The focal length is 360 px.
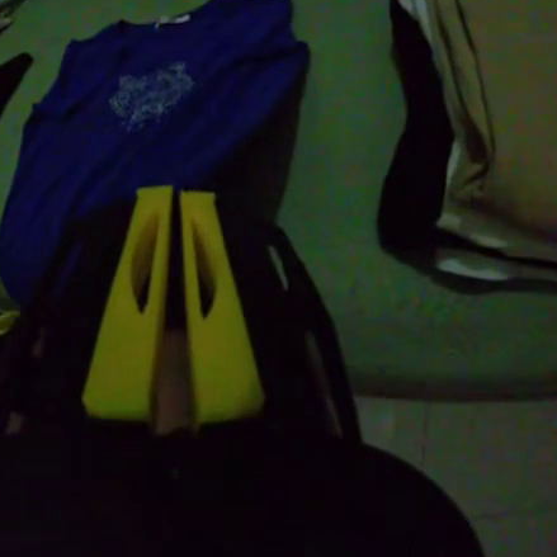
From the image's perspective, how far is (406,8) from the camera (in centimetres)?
33.4

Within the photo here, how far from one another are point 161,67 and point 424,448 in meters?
0.988

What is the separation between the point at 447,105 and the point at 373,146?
135 mm

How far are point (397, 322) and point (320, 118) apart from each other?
0.252 meters

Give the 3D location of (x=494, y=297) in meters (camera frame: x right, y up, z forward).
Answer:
(0.213, -0.026, 0.329)

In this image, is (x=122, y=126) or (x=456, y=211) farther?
(x=122, y=126)

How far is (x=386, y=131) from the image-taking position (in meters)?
0.395

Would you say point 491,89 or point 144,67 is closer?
point 491,89

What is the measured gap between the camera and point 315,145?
0.399 meters

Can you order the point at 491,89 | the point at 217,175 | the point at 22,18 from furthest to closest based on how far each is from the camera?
the point at 22,18 → the point at 217,175 → the point at 491,89

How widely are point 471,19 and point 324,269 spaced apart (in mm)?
256

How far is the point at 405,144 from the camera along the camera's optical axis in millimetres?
316

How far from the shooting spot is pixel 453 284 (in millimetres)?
333

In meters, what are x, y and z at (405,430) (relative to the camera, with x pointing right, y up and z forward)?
(0.320, -0.372, 0.838)

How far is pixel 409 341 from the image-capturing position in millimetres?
344

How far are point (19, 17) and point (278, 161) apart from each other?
43.42 inches

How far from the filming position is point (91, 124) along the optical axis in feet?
1.484

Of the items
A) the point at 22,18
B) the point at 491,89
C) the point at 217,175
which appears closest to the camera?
the point at 491,89

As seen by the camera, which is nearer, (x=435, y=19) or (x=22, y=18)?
(x=435, y=19)

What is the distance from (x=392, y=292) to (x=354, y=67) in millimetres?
312

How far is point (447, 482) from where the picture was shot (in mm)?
780

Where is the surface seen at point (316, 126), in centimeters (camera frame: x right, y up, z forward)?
(5.2, 18.0, 41.0)

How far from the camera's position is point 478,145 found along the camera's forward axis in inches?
8.49
